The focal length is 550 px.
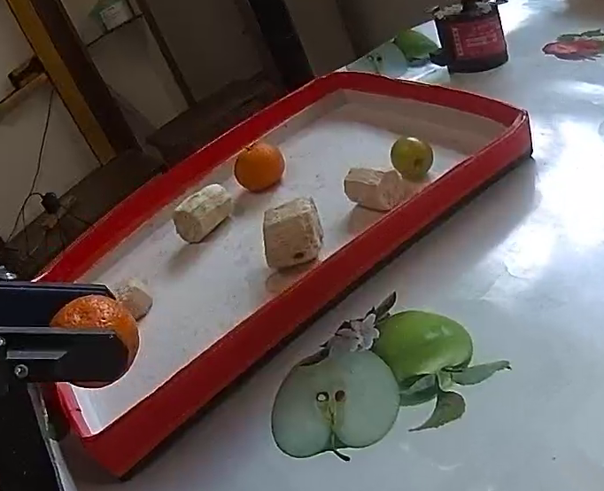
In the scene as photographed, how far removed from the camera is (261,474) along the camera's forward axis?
208mm

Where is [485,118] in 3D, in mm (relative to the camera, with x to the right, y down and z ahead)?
(114, -86, 334)

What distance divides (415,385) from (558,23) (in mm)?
475

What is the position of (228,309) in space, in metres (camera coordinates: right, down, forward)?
(-0.040, 0.034, 0.296)

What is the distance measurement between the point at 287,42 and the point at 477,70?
1.672 metres

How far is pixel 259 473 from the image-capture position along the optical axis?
0.685 ft

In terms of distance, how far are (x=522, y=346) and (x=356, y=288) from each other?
93 mm

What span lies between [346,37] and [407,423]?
2.100 m

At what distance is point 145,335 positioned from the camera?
31.0 cm

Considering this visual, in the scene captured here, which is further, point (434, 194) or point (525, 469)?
point (434, 194)

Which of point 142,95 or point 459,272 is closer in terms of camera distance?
point 459,272

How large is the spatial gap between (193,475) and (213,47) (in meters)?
2.108

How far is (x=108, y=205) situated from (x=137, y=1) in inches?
31.38

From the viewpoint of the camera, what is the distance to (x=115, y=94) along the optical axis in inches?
79.26

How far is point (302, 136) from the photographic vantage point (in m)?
0.439

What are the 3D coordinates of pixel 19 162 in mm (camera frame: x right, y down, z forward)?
(-1117, -381, 1954)

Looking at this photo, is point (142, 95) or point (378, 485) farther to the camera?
point (142, 95)

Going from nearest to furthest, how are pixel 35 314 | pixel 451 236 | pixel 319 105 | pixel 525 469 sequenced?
pixel 525 469
pixel 35 314
pixel 451 236
pixel 319 105

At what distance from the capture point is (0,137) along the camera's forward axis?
1.878 m

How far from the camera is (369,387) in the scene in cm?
22.1

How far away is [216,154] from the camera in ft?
1.391

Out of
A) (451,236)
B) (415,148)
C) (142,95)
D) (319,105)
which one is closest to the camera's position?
(451,236)

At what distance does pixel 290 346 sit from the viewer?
25.9cm
